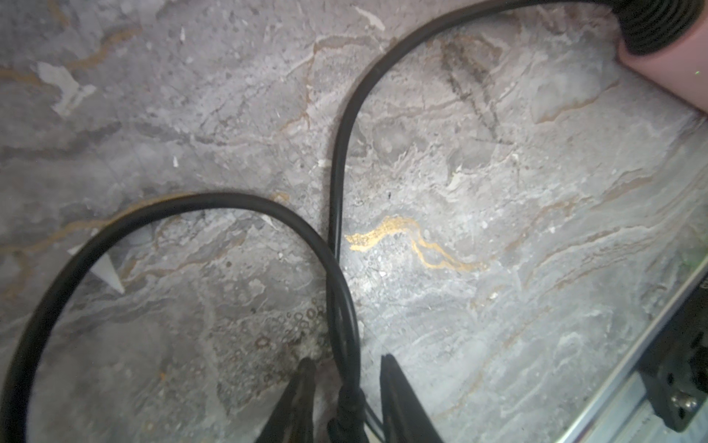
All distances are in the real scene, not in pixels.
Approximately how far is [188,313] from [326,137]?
0.250 feet

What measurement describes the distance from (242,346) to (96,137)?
7.8 cm

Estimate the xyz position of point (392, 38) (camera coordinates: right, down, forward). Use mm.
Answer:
(18, -69, 97)

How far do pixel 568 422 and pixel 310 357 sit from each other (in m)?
0.172

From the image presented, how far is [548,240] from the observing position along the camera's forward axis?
5.23 inches

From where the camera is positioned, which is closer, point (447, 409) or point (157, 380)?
point (157, 380)

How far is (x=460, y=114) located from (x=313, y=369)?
0.115 m

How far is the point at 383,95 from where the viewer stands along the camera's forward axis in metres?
0.099

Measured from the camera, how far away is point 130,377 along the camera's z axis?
8.2 centimetres

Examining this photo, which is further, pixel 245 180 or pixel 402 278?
pixel 402 278

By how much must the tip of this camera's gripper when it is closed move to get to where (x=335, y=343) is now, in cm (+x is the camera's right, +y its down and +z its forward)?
(-0.5, -0.7, 0.4)

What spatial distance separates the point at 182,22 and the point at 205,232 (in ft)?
0.204

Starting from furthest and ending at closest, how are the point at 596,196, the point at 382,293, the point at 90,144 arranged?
the point at 596,196 → the point at 382,293 → the point at 90,144

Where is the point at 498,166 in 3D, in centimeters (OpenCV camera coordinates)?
(7.2, -2.7, 11.8)

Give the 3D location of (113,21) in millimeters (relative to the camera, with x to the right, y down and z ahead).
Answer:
(-69, -57, 73)

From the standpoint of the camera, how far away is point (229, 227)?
0.285ft

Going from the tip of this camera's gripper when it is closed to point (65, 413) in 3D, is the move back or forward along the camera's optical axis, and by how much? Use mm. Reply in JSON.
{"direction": "back", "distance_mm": 18}

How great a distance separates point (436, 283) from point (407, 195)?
4.1cm

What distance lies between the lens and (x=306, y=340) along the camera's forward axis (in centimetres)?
9.9

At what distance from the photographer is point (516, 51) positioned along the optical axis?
115 mm

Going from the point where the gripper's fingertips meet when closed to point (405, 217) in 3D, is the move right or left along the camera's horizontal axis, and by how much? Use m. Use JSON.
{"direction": "right", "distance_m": 0.025}

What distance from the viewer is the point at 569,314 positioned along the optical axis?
0.143m

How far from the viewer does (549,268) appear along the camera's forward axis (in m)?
0.135

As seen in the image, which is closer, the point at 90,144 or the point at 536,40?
the point at 90,144

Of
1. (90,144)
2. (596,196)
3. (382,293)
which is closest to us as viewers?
(90,144)

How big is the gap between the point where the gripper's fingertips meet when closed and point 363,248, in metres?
0.043

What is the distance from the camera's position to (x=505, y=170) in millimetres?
120
